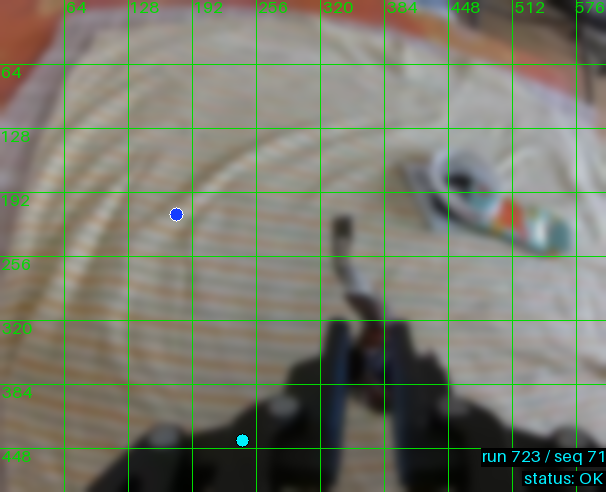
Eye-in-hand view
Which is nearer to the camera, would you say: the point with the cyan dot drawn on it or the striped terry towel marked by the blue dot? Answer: point with the cyan dot drawn on it
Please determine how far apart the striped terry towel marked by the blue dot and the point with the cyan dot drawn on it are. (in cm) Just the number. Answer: 18.0
